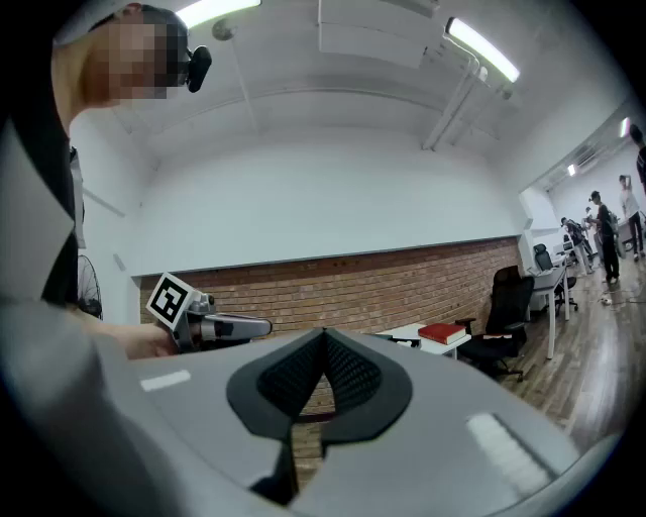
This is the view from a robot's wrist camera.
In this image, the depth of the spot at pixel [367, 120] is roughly 159 cm.
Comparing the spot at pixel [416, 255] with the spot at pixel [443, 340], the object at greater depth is the spot at pixel [416, 255].
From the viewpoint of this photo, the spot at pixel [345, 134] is 158 cm away.
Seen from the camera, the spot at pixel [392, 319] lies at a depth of 119 cm.
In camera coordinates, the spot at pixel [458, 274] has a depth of 134 cm.
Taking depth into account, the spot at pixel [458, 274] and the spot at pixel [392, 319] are 95 cm apart.
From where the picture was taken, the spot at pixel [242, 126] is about 143 cm away.
